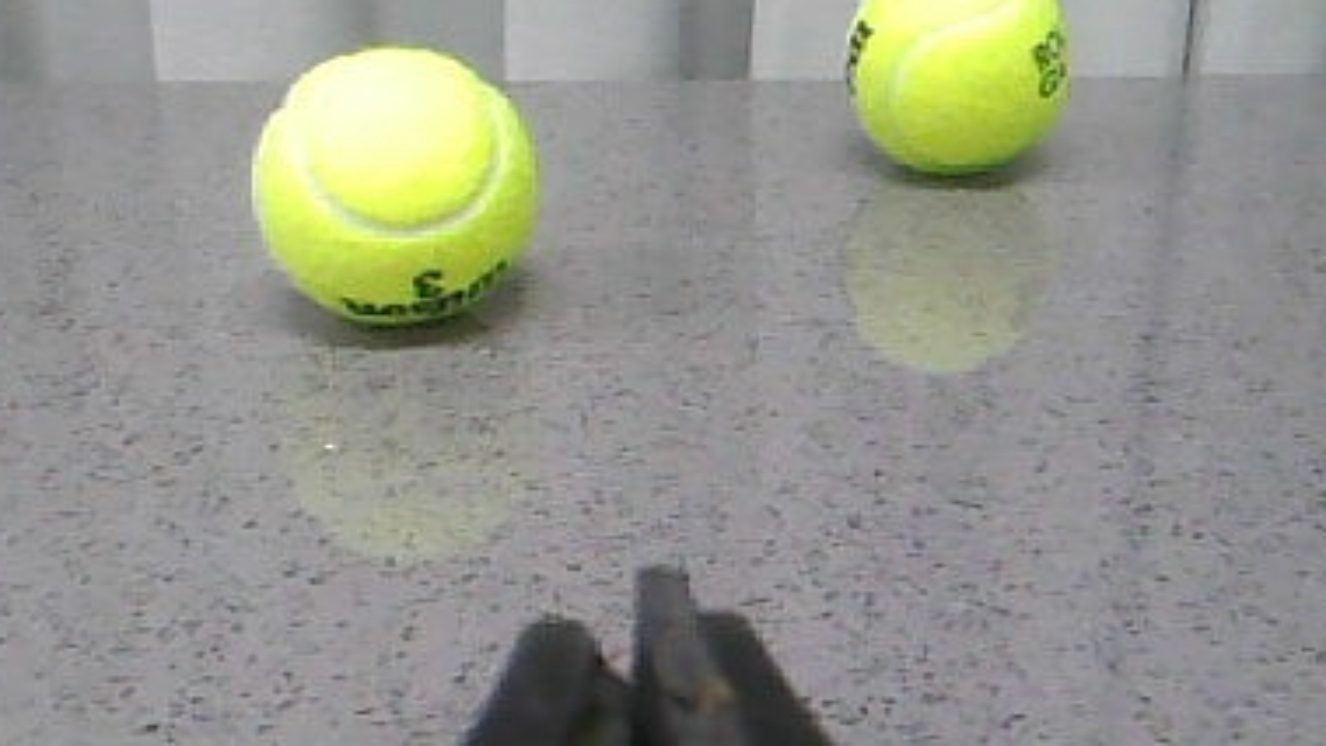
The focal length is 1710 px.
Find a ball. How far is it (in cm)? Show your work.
Location: (393, 173)
Edge pixels: (253, 185), (537, 185)
Span in the image = 537 - 253 = 284 px
True span ≈ 6.9 cm
Depth = focal length · true span / span in the image = 1710 · 6.9 / 284 = 41.5 cm
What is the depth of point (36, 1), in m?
0.68
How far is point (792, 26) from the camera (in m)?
0.65
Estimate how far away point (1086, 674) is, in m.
0.28
